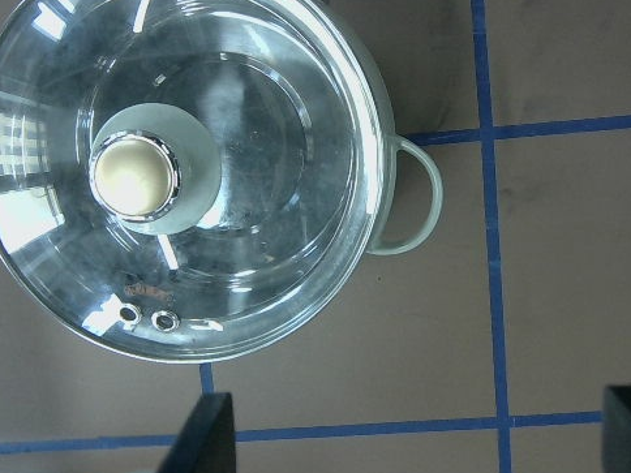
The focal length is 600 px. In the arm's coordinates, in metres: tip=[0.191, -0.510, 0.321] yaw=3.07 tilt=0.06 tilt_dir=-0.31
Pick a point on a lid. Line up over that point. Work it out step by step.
Lid: at (149, 29)
Where the gripper would land: (410, 252)
Offset right in the picture ~ -0.158 m
Offset up in the picture ~ 0.137 m
Picture right, in the arm's axes = (cos(yaw), sin(yaw)) = (cos(3.07), sin(3.07)) = (-0.997, 0.072)
Picture up, in the arm's axes = (-sin(yaw), cos(yaw)) = (-0.072, -0.997)
Move = offset right * picture right + offset up * picture up = -0.158 * (-0.997, 0.072) + 0.137 * (-0.072, -0.997) = (0.148, -0.148) m
Goal = tip + move = (0.191, -0.510) + (0.148, -0.148) = (0.339, -0.658) m
Distance to move = sqrt(0.148**2 + (-0.148)**2) = 0.209 m
Lined up already (within 0.02 m)? 0.209 >= 0.02, so no
